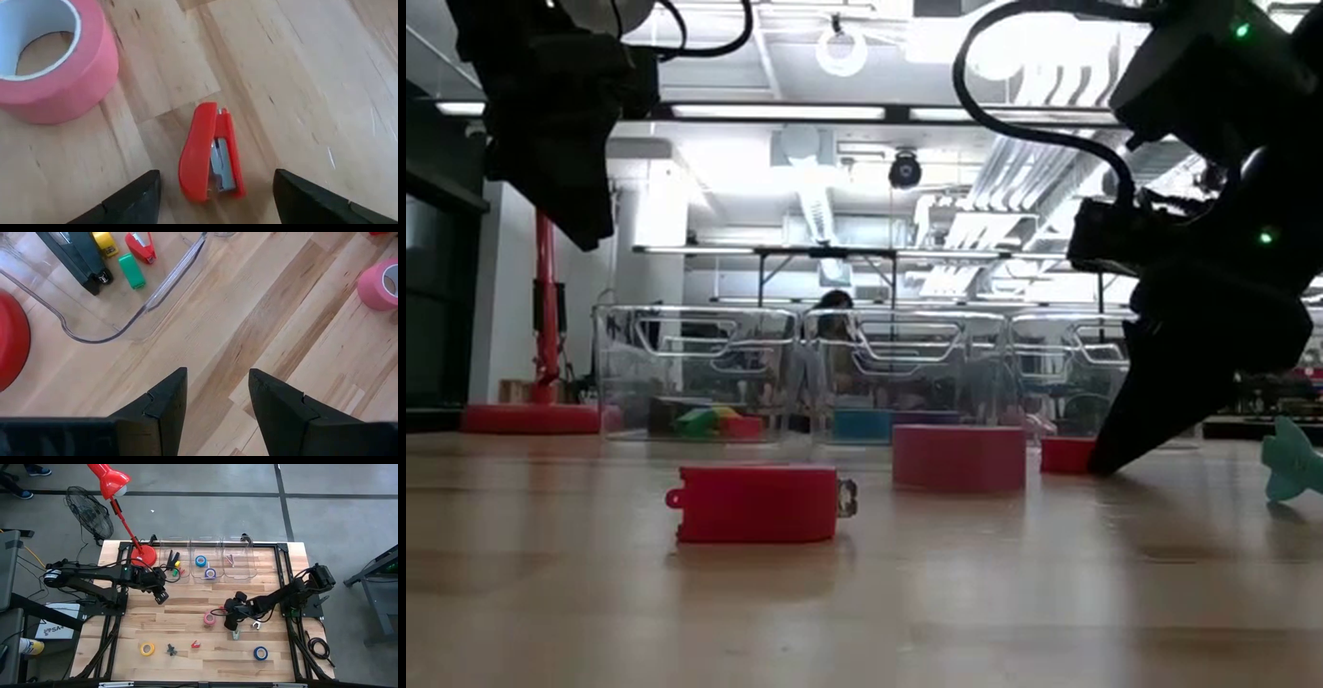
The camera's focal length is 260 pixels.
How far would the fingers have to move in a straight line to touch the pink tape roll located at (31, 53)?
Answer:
0.114 m
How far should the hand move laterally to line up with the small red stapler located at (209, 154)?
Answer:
0.005 m left
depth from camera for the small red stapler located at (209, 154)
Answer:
0.105 m
